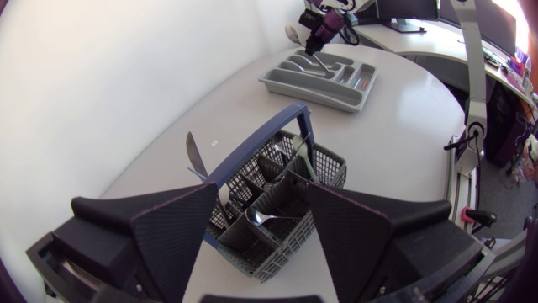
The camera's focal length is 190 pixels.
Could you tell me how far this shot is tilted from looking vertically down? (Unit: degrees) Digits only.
41
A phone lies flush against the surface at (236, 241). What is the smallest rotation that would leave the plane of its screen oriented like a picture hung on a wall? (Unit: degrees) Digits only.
0
